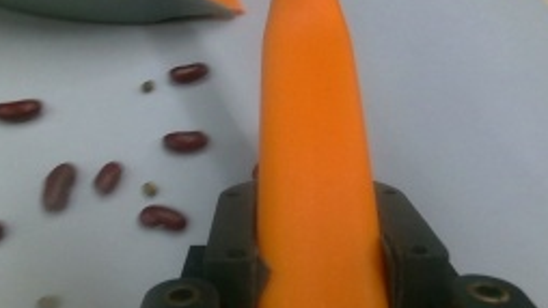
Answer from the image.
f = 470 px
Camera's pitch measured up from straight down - 37 deg
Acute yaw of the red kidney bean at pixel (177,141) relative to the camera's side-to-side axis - 7 deg
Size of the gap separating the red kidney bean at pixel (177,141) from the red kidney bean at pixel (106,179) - 17 mm
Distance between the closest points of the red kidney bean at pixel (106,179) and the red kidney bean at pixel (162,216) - 14 mm
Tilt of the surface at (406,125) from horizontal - 0 deg
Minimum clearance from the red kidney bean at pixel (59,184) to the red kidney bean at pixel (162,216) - 24 mm
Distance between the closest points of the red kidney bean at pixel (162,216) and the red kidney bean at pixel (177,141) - 24 mm
